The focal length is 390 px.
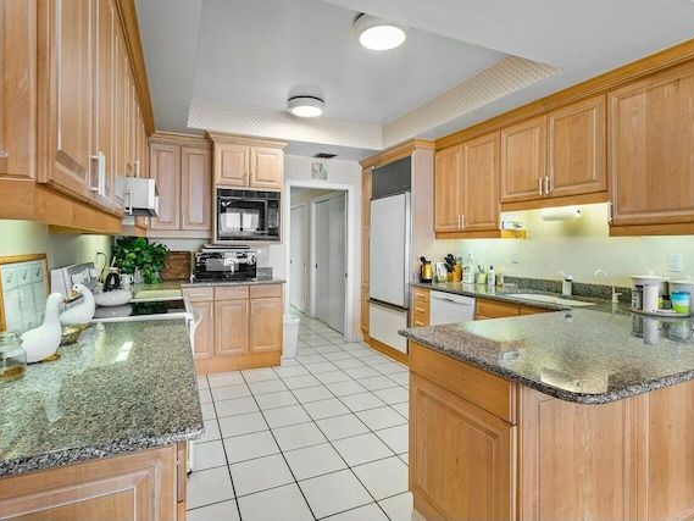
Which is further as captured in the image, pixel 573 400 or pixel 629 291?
pixel 629 291

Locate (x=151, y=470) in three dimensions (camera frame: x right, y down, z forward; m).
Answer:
(-0.44, 0.47, 0.87)

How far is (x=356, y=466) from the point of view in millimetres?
2185

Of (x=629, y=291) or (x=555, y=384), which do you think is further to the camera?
(x=629, y=291)

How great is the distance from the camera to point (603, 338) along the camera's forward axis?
162cm

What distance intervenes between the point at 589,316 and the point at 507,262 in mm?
1636

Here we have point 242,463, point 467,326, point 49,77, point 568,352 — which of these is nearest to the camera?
point 49,77

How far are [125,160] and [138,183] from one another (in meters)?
0.13

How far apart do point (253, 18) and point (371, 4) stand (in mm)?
955

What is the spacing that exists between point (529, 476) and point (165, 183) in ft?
12.7

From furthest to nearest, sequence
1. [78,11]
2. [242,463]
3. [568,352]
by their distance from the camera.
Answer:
[242,463]
[568,352]
[78,11]

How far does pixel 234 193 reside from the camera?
3.94m

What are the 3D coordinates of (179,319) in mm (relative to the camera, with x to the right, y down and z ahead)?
(-905, 317, 2108)

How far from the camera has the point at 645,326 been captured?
6.14ft

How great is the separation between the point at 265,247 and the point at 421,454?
3.28 m

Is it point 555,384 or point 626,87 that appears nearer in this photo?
point 555,384

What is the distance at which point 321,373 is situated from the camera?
377cm

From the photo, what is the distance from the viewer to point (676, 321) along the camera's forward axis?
77.9 inches

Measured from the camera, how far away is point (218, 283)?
12.3 feet

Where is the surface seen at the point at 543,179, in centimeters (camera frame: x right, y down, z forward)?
(150, -61, 296)

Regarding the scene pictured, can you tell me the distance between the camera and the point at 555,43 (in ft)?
7.00

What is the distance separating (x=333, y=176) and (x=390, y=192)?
891mm

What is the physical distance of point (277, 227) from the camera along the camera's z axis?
4.14 metres
